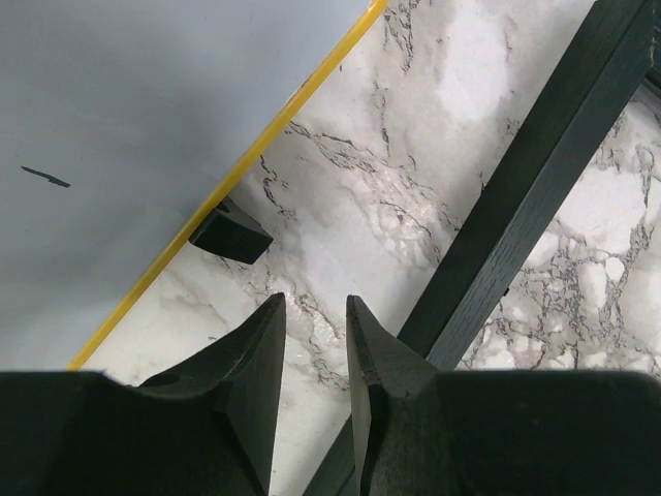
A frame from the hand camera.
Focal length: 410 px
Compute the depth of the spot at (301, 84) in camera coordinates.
122 mm.
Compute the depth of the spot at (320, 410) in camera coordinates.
210 mm.
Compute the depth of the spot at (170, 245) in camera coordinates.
132 mm.
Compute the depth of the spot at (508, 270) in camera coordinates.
169 mm.
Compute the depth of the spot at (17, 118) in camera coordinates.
71 mm.
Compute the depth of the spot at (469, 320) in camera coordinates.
175 mm.
